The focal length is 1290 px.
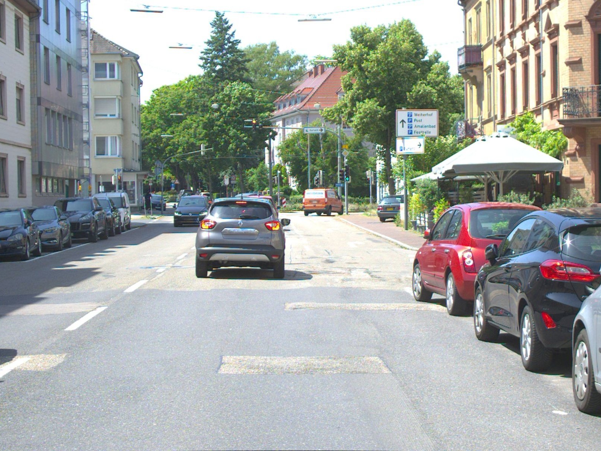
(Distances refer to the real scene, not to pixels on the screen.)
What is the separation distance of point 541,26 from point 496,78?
37.1 ft

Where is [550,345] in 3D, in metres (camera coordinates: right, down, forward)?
(2.18, 1.04, 11.26)

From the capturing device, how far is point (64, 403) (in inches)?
384

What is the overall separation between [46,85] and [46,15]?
305cm

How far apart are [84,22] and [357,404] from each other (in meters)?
59.0

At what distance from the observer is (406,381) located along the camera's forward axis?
10.9 meters

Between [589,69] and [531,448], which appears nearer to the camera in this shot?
[531,448]

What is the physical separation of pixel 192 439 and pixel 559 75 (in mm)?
38042

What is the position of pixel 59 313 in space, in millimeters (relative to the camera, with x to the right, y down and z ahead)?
(-3308, 1200, 17598)

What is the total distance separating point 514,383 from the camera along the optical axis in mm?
10850

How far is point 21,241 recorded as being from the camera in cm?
3445

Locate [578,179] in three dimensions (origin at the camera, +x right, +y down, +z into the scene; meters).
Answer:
(8.84, -1.47, 41.02)

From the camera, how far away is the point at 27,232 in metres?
34.7

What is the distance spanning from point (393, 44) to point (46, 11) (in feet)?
94.0

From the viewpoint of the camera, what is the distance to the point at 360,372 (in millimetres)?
11424

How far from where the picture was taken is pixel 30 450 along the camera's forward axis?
315 inches

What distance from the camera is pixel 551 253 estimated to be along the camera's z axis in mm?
11427

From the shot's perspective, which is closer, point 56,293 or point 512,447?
point 512,447

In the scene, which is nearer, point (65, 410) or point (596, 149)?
point (65, 410)

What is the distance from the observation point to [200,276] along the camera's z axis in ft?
82.3

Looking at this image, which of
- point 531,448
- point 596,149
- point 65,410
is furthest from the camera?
point 596,149

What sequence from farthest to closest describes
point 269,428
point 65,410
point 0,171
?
point 0,171 → point 65,410 → point 269,428

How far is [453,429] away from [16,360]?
5122mm
